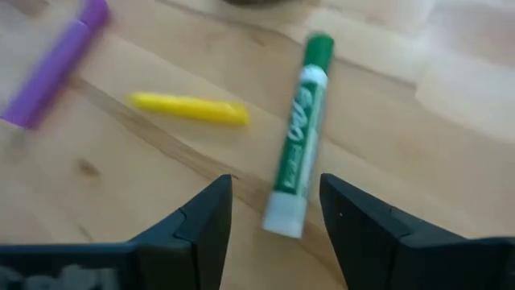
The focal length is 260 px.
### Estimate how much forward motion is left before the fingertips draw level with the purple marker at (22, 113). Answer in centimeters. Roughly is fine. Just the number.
8

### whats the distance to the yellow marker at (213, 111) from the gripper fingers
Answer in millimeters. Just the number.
73

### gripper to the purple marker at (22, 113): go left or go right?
left

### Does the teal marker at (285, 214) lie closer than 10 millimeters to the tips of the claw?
No.

